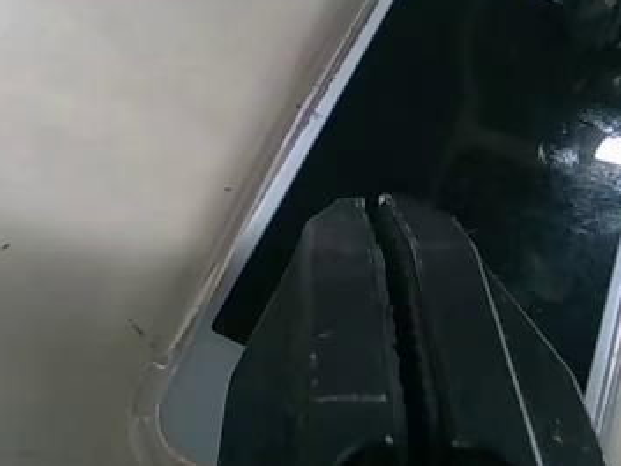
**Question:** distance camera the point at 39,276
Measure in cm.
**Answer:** around 10.0 cm

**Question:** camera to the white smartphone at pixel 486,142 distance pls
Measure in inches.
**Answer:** around 4.8 in

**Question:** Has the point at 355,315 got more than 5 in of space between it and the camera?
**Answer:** nope

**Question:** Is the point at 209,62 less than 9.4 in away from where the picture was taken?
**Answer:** yep

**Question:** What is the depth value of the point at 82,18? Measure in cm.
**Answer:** around 12.4 cm

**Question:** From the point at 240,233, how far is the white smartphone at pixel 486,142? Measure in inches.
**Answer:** around 1.9 in

